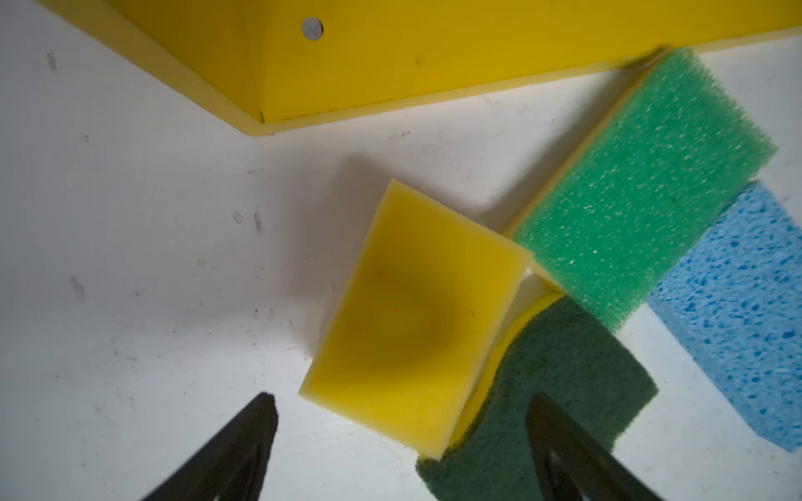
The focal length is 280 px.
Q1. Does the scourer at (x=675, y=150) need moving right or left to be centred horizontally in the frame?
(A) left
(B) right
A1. (A)

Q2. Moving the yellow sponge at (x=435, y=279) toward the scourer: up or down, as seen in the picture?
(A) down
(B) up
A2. (B)

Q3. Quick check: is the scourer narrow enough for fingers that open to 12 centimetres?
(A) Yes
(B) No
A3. (A)

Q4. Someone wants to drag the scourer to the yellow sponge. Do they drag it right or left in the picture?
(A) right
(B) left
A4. (B)

